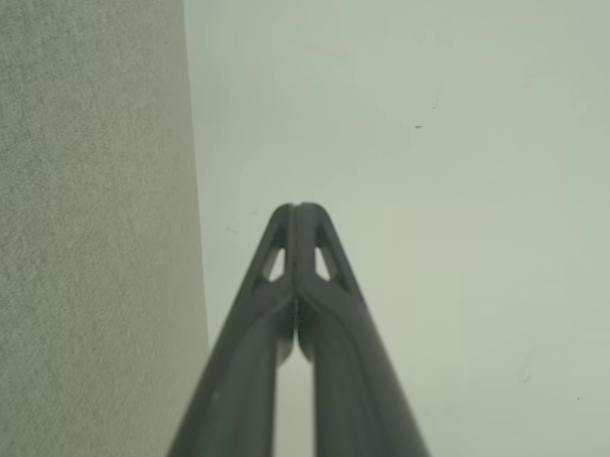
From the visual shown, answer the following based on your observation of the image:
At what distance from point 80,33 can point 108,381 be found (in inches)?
7.13

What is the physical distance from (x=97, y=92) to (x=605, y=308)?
709 mm

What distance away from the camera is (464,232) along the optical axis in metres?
0.643

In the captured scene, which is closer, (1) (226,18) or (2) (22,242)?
(2) (22,242)

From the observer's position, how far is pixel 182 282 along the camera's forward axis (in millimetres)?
386

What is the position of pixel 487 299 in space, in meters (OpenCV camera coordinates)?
(0.249, 0.097, 0.694)

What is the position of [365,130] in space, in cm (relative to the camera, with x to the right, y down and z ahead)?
(7.2, -11.8, 58.2)

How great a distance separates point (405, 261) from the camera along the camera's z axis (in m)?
0.679

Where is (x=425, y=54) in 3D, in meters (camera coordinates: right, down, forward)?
(0.133, -0.193, 0.523)

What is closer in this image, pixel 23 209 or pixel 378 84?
pixel 23 209

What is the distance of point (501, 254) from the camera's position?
0.652 meters

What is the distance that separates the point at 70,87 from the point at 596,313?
72.3 centimetres

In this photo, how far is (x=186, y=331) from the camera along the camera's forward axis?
1.382ft

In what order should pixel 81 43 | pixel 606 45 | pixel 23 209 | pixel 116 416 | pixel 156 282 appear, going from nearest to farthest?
pixel 23 209, pixel 81 43, pixel 116 416, pixel 156 282, pixel 606 45

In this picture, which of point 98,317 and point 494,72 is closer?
point 98,317

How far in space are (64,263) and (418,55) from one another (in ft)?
1.468

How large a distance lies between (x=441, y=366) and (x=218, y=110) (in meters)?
0.506

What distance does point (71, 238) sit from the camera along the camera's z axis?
0.653 ft

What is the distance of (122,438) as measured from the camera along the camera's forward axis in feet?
0.996

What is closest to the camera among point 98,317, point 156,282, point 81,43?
point 81,43

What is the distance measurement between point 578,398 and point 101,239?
2.613 feet

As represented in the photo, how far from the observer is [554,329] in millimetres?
709

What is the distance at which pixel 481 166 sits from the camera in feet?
1.938
